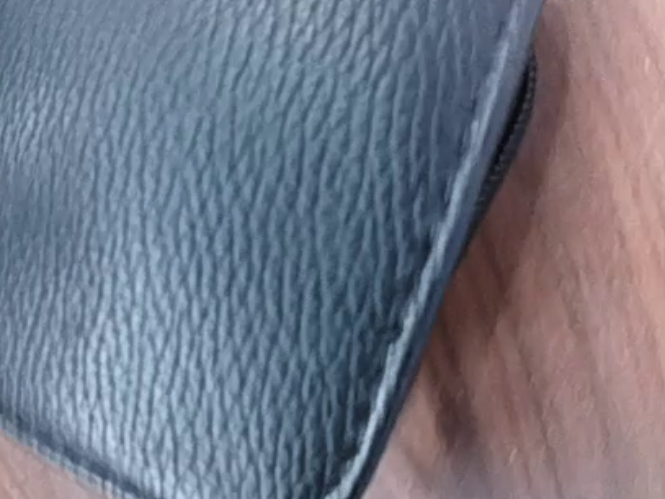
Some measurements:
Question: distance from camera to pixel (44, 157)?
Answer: About 7.1 cm.

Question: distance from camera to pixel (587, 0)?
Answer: About 8.6 cm.

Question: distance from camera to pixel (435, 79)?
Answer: About 6.3 cm.

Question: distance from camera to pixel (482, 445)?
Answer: About 10.4 cm.

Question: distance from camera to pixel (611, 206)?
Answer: About 9.2 cm.

